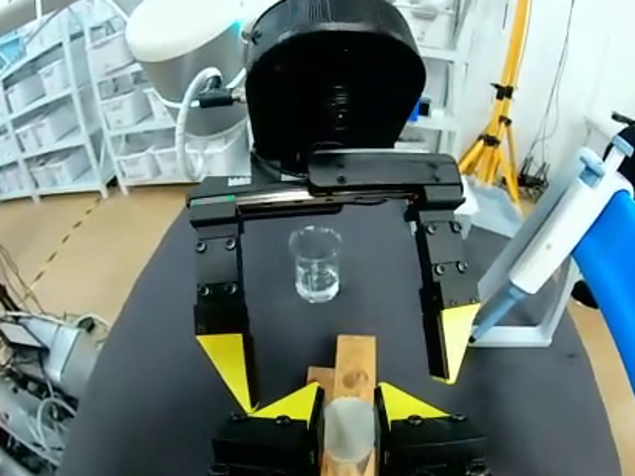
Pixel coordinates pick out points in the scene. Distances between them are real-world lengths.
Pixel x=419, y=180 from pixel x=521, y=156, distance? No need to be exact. 2553 mm
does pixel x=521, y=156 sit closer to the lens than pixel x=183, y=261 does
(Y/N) N
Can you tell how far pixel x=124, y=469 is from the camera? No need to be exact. 247 mm
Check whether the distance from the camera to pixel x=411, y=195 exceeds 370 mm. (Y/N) N
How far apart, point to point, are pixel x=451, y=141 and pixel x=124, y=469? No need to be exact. 2057 mm
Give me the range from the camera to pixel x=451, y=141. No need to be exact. 1812 mm
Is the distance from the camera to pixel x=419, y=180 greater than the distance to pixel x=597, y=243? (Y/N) N
